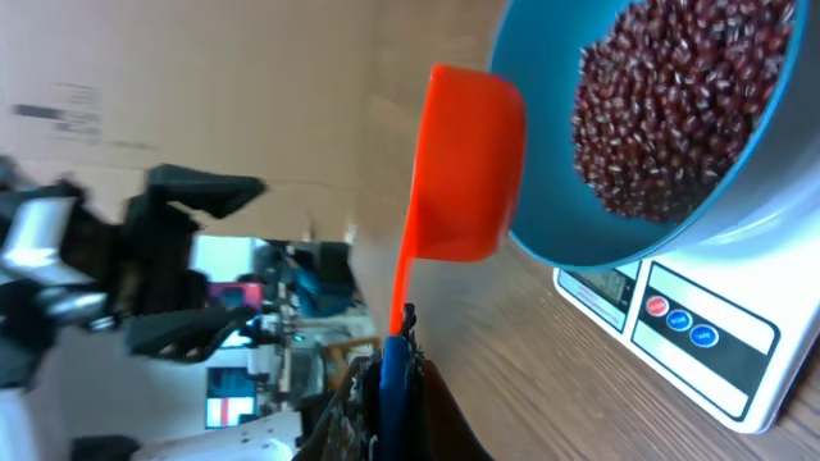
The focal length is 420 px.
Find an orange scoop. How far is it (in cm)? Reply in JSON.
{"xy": [470, 135], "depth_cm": 11.7}
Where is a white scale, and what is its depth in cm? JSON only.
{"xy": [710, 307], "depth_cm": 20.5}
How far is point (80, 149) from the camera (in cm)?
79.8
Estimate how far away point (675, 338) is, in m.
0.224
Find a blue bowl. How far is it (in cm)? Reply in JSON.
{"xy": [573, 236], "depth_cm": 22.0}
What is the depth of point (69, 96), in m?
0.759
